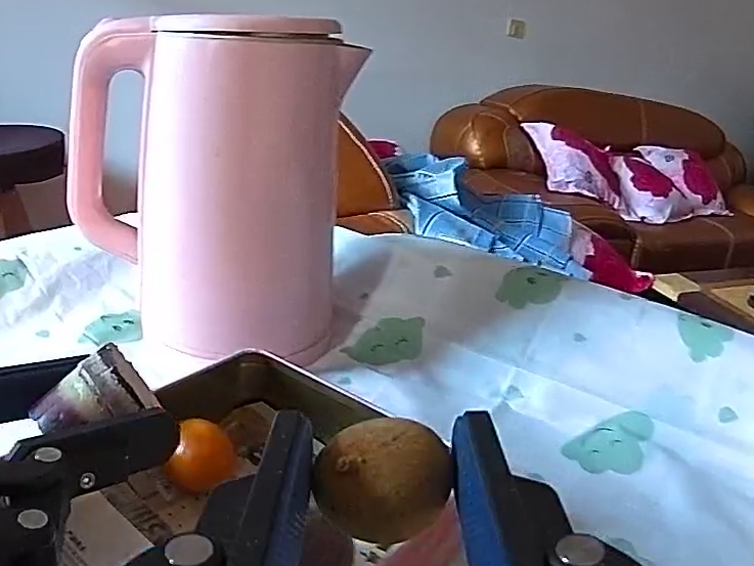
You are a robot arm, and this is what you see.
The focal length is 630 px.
farther from lens, the smaller orange at [202, 461] or the dull brown-green round fruit at [383, 475]: smaller orange
